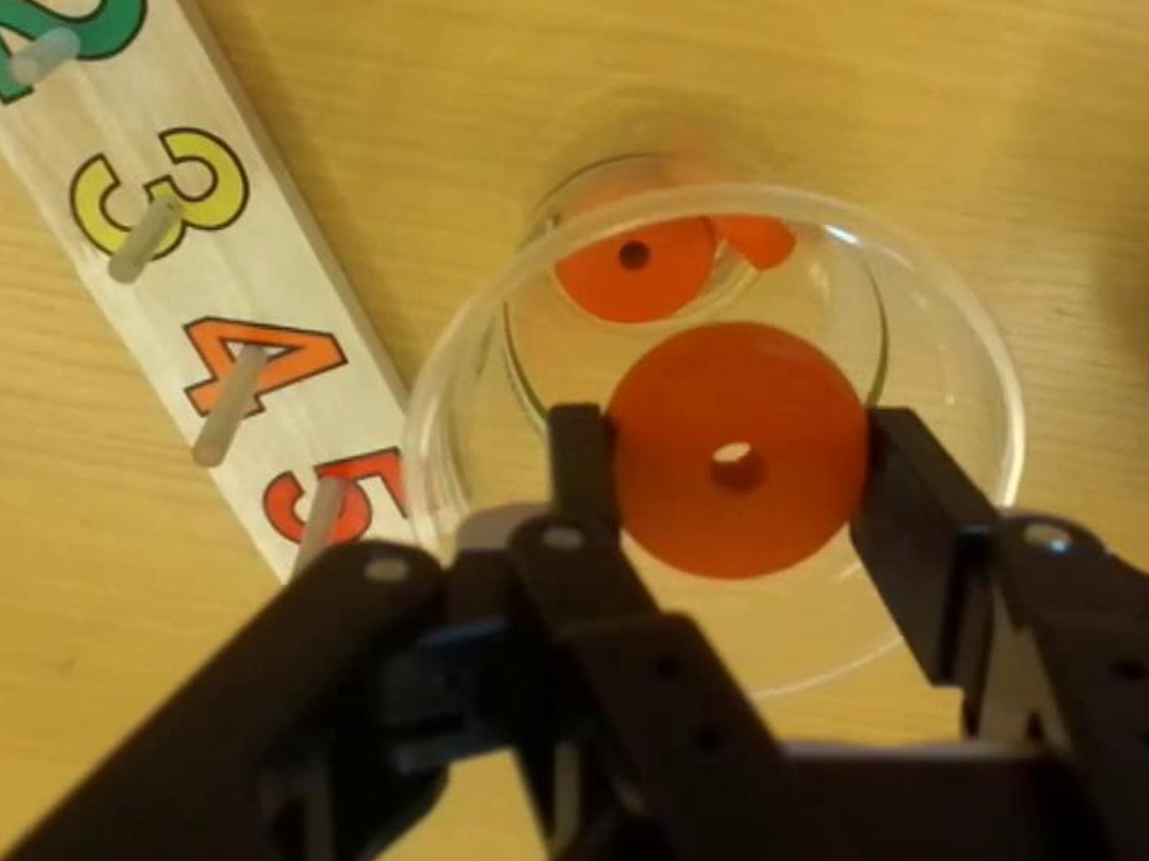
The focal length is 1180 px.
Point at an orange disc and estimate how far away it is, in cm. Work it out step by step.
Position in the image: (735, 405)
Edge pixels: (727, 324), (753, 576)
Apparent size = √((753 - 727)² + (576 - 324)²) = 253 px
Actual size ≈ 3.6 cm
Distance = focal length × actual size / apparent size = 1180 × 3.6 / 253 = 16.8 cm
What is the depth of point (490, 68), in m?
0.262
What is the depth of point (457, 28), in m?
0.258
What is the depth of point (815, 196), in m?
0.261
